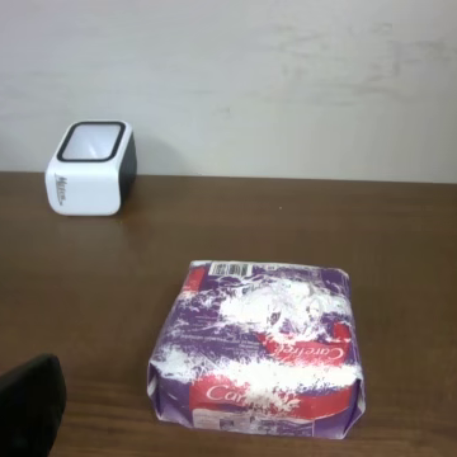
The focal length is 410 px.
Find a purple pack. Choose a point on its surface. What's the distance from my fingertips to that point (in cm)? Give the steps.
Where the fingertips would meet: at (265, 378), depth ≈ 9.5 cm
Purple pack: at (254, 372), depth ≈ 24.0 cm
Forward = object depth - fingertip depth = 24.0 - 9.5 = 14.5 cm
Right of the fingertips ≈ -0.7 cm
Down from the fingertips ≈ 5.0 cm
Distance = sqrt(forward^2 + right^2 + down^2) = sqrt(14.5^2 + (-0.7)^2 + 5.0^2) = 15.4 cm
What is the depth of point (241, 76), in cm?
56.2
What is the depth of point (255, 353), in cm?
24.9
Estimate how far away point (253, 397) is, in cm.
24.2
